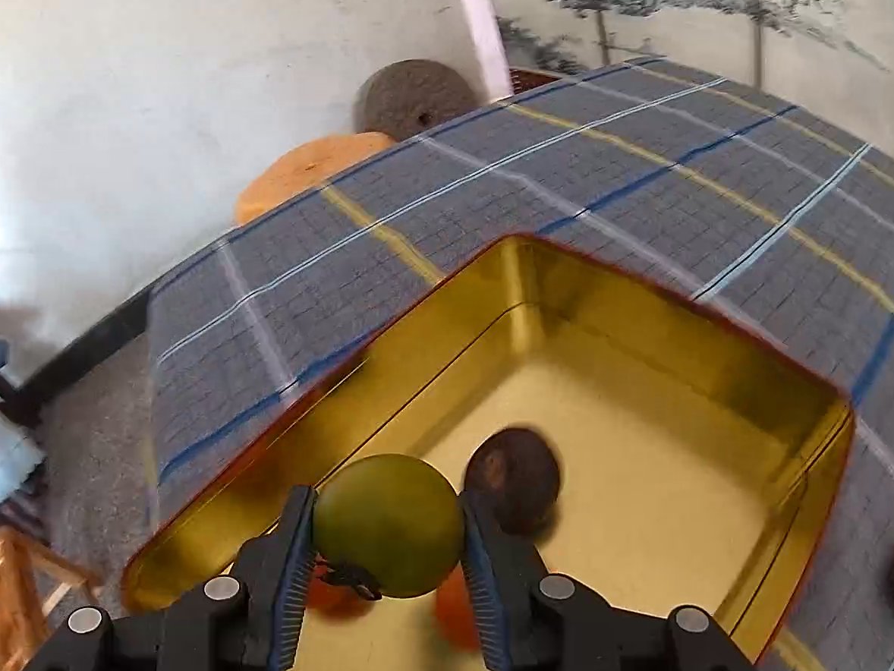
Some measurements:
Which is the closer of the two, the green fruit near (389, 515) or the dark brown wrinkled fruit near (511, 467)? the green fruit
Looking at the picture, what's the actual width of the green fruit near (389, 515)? approx. 0.04 m
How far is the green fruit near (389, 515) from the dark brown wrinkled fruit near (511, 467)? approx. 0.07 m
